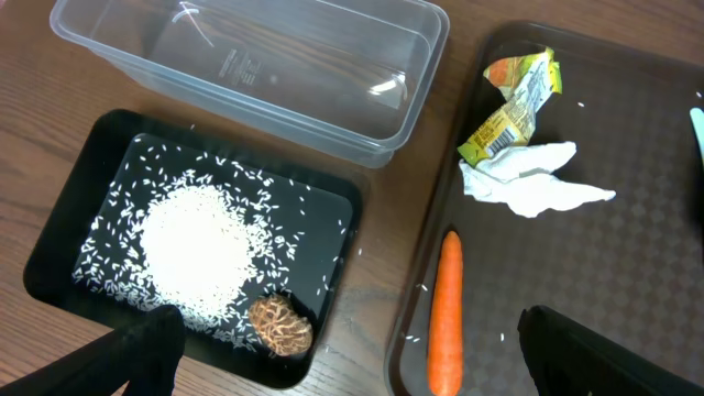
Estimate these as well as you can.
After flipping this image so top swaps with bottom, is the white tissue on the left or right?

right

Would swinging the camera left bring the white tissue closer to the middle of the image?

no

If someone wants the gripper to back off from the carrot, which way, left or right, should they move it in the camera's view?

left

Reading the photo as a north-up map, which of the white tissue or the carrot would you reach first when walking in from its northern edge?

the white tissue

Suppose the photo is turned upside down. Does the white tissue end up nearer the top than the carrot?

no

